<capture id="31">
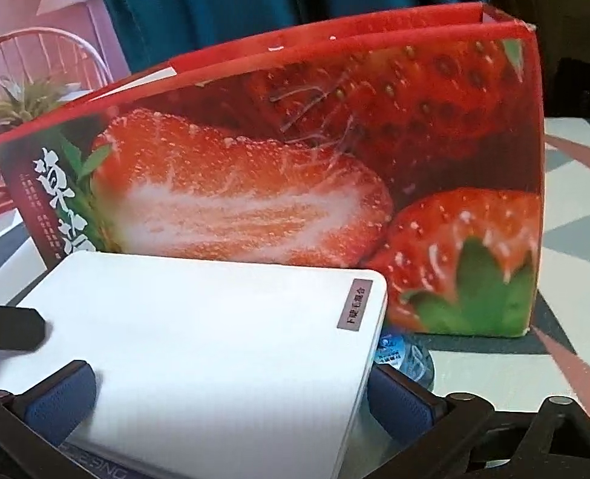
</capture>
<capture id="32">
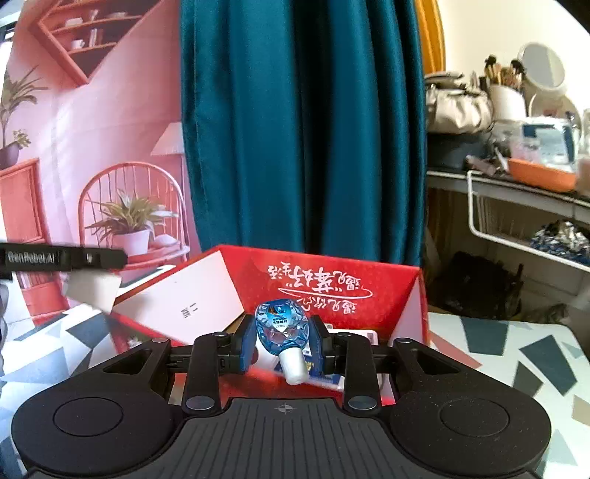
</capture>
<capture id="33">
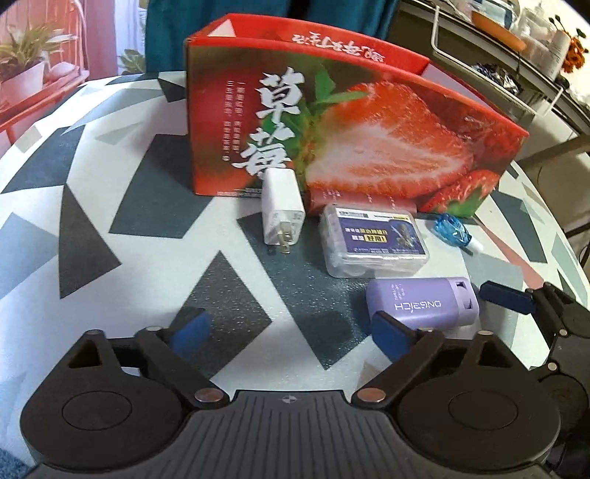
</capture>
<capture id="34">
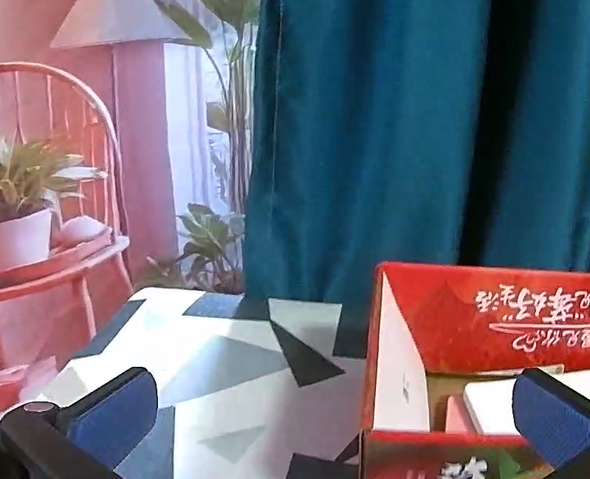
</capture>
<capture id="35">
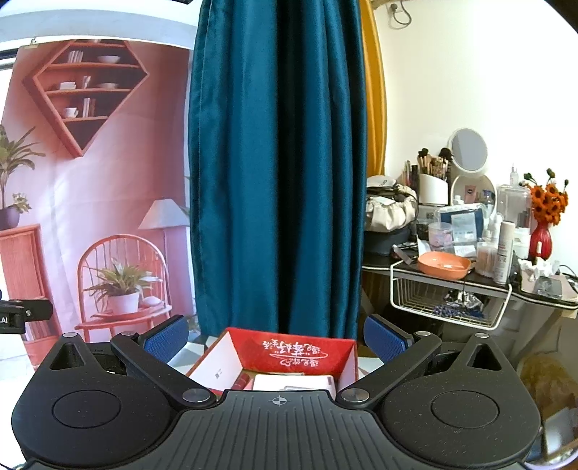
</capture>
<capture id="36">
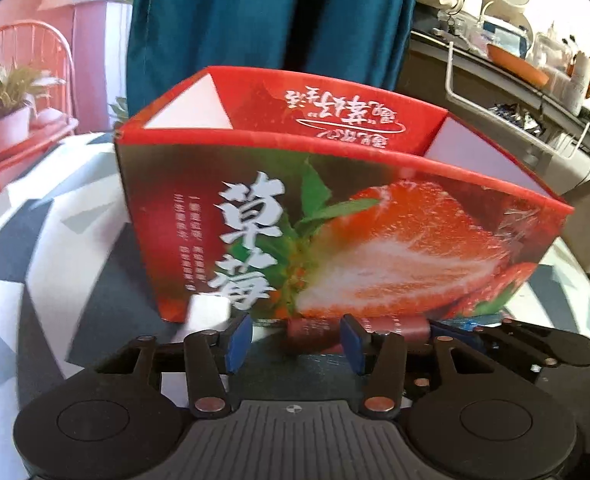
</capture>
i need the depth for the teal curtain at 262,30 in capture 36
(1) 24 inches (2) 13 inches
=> 2
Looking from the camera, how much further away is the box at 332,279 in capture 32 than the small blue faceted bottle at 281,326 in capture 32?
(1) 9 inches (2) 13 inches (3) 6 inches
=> 1
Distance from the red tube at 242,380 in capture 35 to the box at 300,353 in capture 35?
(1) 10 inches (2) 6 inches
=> 2
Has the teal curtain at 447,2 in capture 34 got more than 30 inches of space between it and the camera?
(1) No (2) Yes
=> 1
